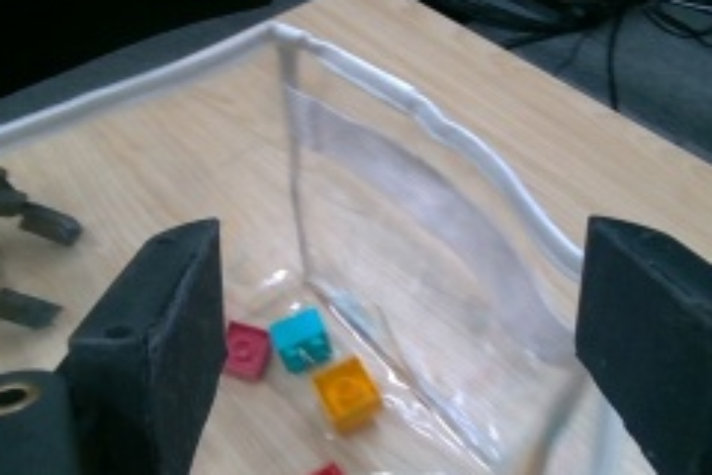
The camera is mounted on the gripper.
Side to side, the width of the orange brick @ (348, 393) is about 3.2 cm.
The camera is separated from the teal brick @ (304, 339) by 38.2 cm.
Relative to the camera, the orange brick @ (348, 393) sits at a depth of 37.0 cm.
